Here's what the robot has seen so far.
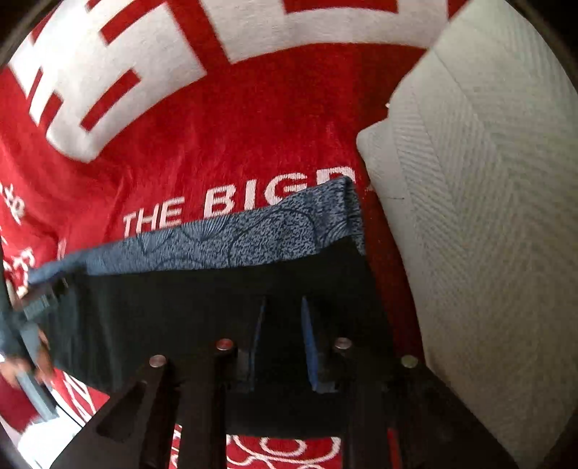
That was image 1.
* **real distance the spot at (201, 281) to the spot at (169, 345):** 6 cm
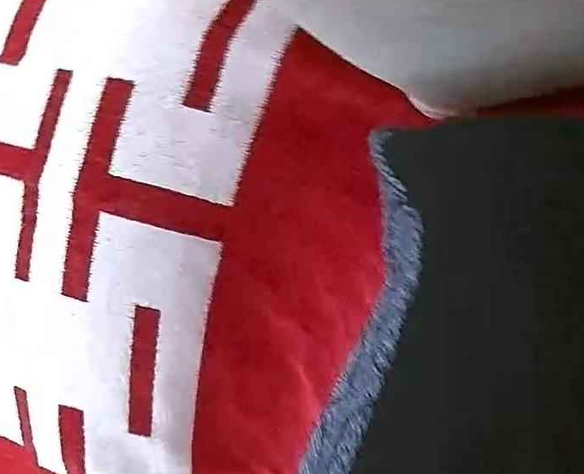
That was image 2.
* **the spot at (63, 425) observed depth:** 29 cm
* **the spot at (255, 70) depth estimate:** 26 cm
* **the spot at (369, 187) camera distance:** 26 cm
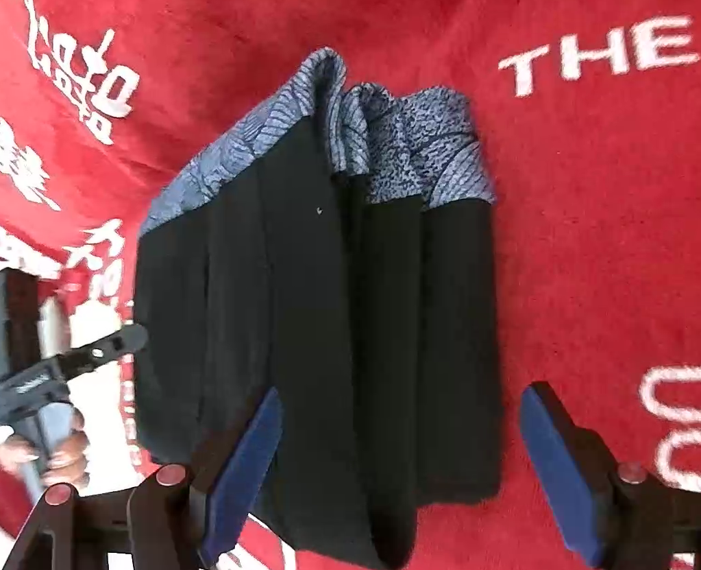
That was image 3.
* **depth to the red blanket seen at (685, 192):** 11 cm
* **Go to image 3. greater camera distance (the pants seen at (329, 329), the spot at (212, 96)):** The spot at (212, 96)
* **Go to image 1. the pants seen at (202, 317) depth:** 15 cm
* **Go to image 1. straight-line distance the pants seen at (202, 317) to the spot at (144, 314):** 7 cm
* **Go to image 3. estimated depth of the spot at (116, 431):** 60 cm
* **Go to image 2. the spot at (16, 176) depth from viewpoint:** 28 cm
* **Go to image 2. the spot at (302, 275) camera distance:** 28 cm
